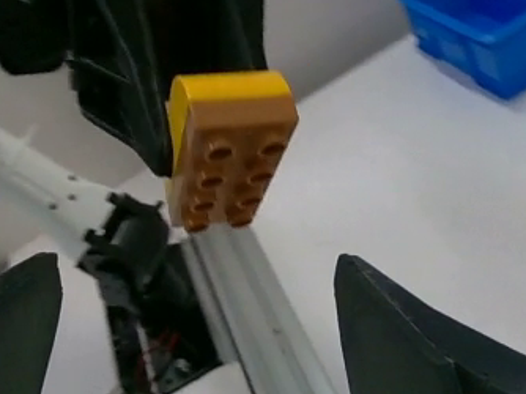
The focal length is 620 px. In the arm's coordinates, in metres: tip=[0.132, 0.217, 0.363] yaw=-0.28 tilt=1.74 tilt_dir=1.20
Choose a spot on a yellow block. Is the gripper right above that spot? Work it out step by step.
Yellow block: pixel (229, 85)
Spot straight below the gripper: below the picture
Error right in the picture: about 0.016 m
Error up in the picture: about 0.057 m
Picture right, in the arm's axes = (cos(yaw), sin(yaw)) = (cos(-0.28), sin(-0.28)) = (0.961, -0.276)
Picture up, in the arm's axes = (-sin(yaw), cos(yaw)) = (0.276, 0.961)
Move = error right * picture right + error up * picture up = 0.016 * (0.961, -0.276) + 0.057 * (0.276, 0.961) = (0.031, 0.050) m
New position = tip + move = (0.132, 0.217) + (0.031, 0.050) = (0.163, 0.267) m
Distance to move = sqrt(0.031^2 + 0.050^2) = 0.059 m
Lined up (within 0.02 m)? 0.059 >= 0.02, so no
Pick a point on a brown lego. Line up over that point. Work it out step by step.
Brown lego: pixel (235, 141)
Spot straight below the gripper: below the picture
Error right in the picture: about 0.011 m
Error up in the picture: about 0.047 m
Picture right, in the arm's axes = (cos(yaw), sin(yaw)) = (cos(-0.28), sin(-0.28)) = (0.961, -0.276)
Picture up, in the arm's axes = (-sin(yaw), cos(yaw)) = (0.276, 0.961)
Move = error right * picture right + error up * picture up = 0.011 * (0.961, -0.276) + 0.047 * (0.276, 0.961) = (0.024, 0.042) m
New position = tip + move = (0.132, 0.217) + (0.024, 0.042) = (0.156, 0.259) m
Distance to move = sqrt(0.024^2 + 0.042^2) = 0.048 m
Already lined up (within 0.02 m)? 0.048 >= 0.02, so no
